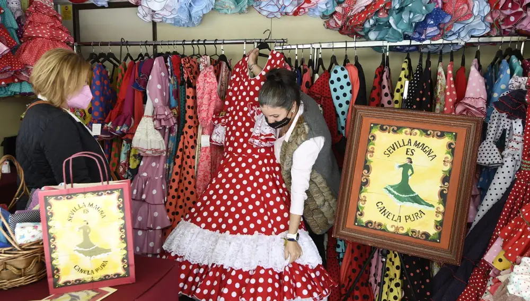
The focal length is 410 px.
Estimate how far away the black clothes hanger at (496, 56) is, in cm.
240.8
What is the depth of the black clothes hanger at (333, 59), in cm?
264.5
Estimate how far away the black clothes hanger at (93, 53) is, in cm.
307.2
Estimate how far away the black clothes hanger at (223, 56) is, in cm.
284.6
